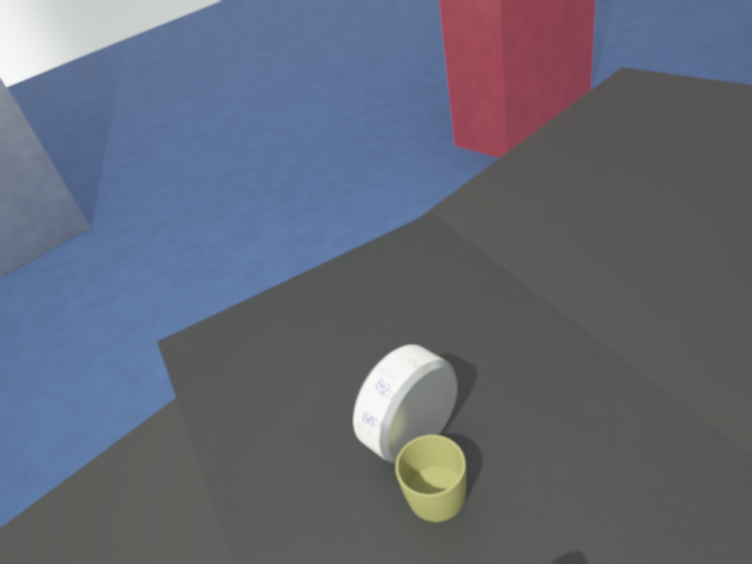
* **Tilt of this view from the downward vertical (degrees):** 51
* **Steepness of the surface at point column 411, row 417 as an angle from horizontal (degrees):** 90
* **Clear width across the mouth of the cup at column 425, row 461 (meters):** 0.05
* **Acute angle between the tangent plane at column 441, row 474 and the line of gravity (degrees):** 88
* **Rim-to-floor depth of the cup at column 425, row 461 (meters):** 0.03
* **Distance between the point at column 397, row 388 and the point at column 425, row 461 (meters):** 0.07
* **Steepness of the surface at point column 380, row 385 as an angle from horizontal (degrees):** 26
